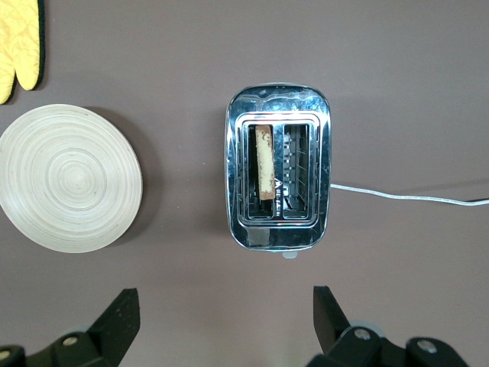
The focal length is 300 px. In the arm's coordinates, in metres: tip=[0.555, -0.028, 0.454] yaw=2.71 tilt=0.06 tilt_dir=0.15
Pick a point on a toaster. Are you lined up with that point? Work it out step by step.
Toaster: at (279, 188)
Going straight down, the gripper lands at: (247, 195)
Gap right in the image ~ 0.047 m
Gap up in the image ~ 0.012 m
Image right, in the arm's axes = (cos(yaw), sin(yaw)) = (cos(2.71), sin(2.71)) = (-0.908, 0.418)
Image up, in the arm's axes = (-sin(yaw), cos(yaw)) = (-0.418, -0.908)
Move = gap right * image right + gap up * image up = 0.047 * (-0.908, 0.418) + 0.012 * (-0.418, -0.908) = (-0.048, 0.009) m
Goal = tip + move = (0.555, -0.028) + (-0.048, 0.009) = (0.507, -0.019) m
Length of the move = sqrt((-0.048)**2 + 0.009**2) = 0.049 m
Lined up (within 0.02 m)? 0.049 >= 0.02, so no
